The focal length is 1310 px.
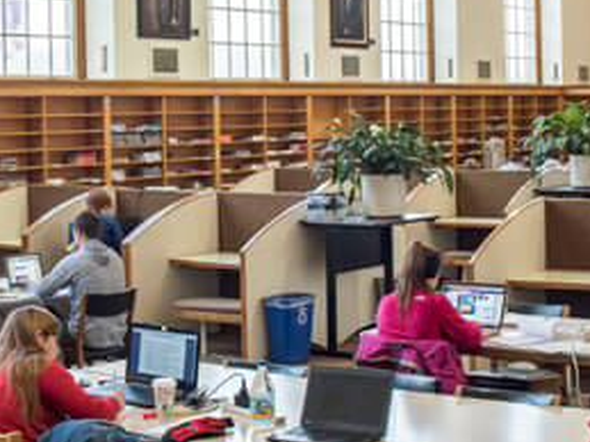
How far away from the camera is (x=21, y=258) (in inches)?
326

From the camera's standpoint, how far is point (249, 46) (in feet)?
52.0

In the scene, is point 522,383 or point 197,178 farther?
point 197,178

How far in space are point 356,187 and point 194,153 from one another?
5775mm

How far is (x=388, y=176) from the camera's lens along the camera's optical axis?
9.22 meters

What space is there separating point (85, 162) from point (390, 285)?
4.73m

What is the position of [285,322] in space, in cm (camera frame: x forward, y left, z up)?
(890, 6, -69)

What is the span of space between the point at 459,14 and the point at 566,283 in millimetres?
11732

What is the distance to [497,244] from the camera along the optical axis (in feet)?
25.5

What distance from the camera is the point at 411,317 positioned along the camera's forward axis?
5.79 metres

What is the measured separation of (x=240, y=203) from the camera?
1011 centimetres

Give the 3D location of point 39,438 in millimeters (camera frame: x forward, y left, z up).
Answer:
(4143, 786, -674)

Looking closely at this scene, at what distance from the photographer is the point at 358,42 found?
16980mm

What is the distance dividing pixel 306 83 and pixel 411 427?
1194cm

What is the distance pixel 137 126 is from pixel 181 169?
2.68 ft

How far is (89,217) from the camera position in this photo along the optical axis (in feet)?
26.4

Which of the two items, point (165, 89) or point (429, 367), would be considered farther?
point (165, 89)

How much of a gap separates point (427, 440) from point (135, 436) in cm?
90

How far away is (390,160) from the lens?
9.19 m

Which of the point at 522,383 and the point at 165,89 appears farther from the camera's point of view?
the point at 165,89

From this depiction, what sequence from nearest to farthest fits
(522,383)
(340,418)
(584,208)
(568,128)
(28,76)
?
(340,418) → (522,383) → (584,208) → (568,128) → (28,76)

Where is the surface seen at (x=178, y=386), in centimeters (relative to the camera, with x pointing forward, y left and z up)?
(487, 42, -61)

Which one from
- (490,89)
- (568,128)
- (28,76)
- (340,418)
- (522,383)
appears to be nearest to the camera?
(340,418)
